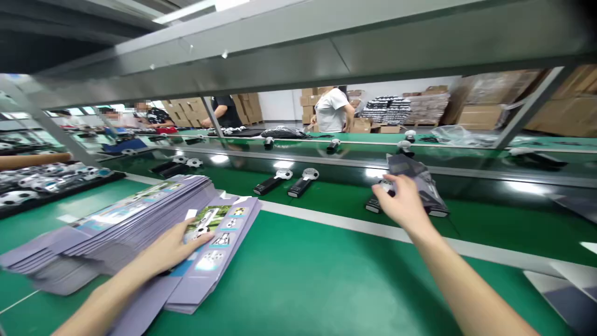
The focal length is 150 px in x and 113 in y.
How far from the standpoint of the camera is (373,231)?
1.056 ft

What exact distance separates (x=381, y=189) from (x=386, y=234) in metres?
0.142

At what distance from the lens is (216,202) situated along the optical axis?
0.437 meters

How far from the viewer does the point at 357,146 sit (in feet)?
3.968

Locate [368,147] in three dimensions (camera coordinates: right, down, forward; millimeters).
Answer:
(490, -184, 1094)

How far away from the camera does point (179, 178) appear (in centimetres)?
45.3

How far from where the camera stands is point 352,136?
1444 mm

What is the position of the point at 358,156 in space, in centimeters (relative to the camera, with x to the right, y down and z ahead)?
(51.7, -11.0, 136.5)

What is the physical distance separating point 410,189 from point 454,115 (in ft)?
23.883

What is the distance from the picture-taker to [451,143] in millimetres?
945

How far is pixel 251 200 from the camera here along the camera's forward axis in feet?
1.408

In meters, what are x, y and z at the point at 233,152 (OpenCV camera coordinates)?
(-0.715, -0.177, 1.493)

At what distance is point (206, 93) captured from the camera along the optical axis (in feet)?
3.990

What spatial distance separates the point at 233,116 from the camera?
1970 mm
